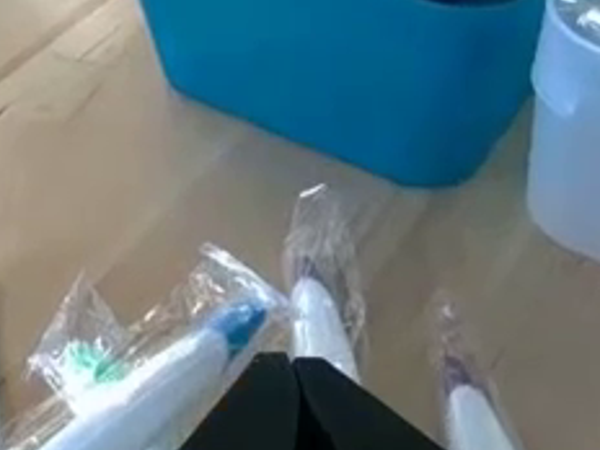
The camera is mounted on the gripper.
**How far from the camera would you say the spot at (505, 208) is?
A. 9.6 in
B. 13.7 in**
A. 9.6 in

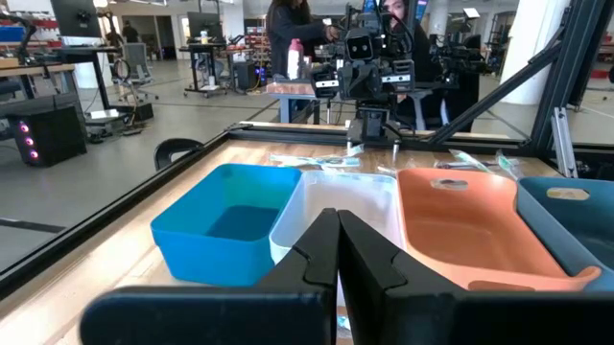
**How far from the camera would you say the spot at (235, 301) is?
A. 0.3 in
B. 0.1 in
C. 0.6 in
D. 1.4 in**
D. 1.4 in

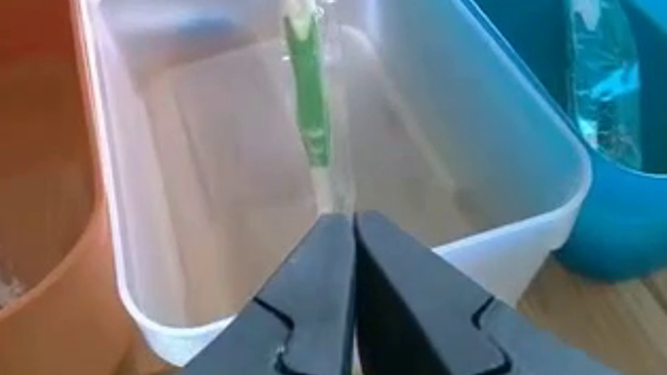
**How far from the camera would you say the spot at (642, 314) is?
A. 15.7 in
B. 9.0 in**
B. 9.0 in

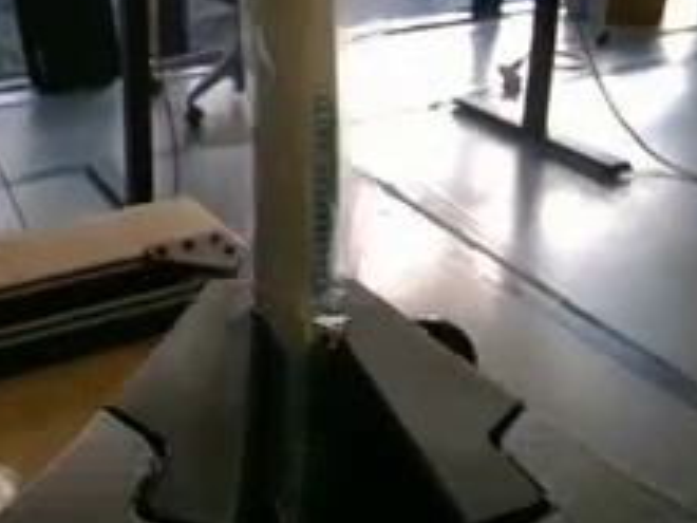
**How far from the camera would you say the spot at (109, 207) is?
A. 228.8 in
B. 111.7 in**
B. 111.7 in

